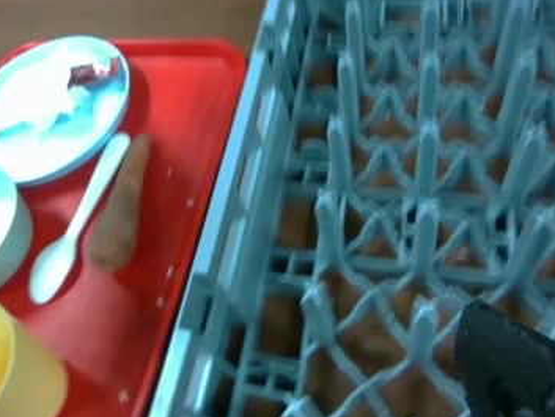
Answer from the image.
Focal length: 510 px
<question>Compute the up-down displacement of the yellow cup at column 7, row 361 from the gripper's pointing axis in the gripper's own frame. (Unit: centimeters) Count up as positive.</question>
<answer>-16.2</answer>
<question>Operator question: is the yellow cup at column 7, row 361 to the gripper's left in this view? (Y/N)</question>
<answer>Y</answer>
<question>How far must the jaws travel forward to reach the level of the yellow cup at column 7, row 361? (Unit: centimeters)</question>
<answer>13.6</answer>
